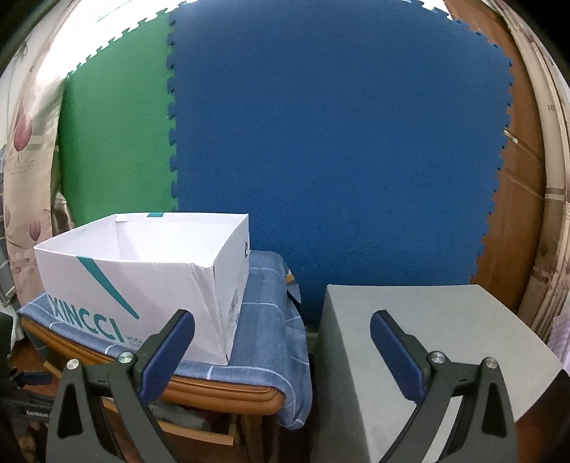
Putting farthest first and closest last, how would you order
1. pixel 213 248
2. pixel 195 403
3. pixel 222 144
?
1. pixel 222 144
2. pixel 213 248
3. pixel 195 403

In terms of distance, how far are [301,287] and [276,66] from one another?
0.597m

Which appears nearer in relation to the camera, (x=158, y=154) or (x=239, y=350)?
(x=239, y=350)

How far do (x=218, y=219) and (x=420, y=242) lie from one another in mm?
533

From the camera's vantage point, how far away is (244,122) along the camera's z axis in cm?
47.0

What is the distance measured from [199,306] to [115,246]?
1.119 ft

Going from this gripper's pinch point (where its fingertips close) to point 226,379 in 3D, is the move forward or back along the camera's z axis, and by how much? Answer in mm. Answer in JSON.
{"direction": "forward", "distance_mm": 48}

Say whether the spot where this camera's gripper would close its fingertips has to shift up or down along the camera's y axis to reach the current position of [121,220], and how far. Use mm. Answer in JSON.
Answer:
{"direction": "up", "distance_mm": 90}

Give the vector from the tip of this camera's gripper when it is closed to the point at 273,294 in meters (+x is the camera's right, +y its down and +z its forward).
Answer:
(-0.014, 0.042, 0.221)

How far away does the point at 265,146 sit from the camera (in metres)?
0.489

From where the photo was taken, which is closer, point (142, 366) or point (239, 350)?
point (142, 366)

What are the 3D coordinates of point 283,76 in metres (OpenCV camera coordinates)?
(0.005, -0.413, 0.416)

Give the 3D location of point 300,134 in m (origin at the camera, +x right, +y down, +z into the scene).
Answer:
(0.045, -0.266, 0.472)

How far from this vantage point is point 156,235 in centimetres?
37.5

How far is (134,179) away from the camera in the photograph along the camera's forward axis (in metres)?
0.540

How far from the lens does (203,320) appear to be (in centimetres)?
17.7

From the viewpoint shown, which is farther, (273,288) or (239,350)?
(273,288)

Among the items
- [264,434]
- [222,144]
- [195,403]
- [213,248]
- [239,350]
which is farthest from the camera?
[222,144]

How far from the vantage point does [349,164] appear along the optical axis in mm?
488

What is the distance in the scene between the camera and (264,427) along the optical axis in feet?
0.831

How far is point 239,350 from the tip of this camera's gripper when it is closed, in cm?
13.0

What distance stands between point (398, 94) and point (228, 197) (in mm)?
530

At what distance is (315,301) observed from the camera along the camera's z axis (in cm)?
61.5

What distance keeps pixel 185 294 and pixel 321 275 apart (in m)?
0.463

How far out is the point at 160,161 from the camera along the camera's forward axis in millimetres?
521

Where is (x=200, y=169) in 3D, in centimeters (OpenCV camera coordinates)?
(-21.1, -20.1, 52.1)

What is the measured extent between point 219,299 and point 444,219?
635 mm
